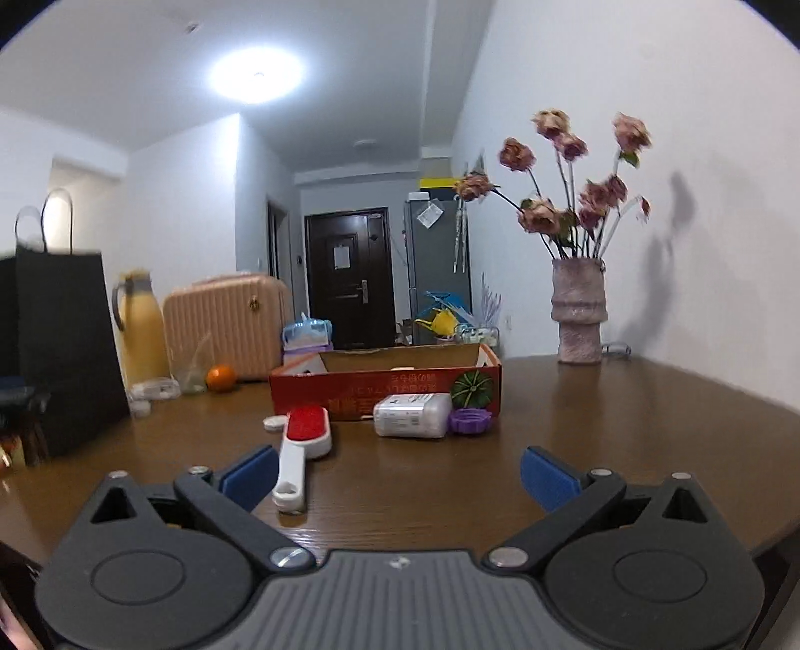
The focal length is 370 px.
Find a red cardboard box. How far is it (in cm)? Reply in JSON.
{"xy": [345, 382], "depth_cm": 49.3}
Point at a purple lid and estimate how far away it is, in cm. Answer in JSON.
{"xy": [465, 420], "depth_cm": 42.2}
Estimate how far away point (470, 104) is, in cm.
229.2
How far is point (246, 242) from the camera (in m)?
2.970
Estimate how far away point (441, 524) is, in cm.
26.0
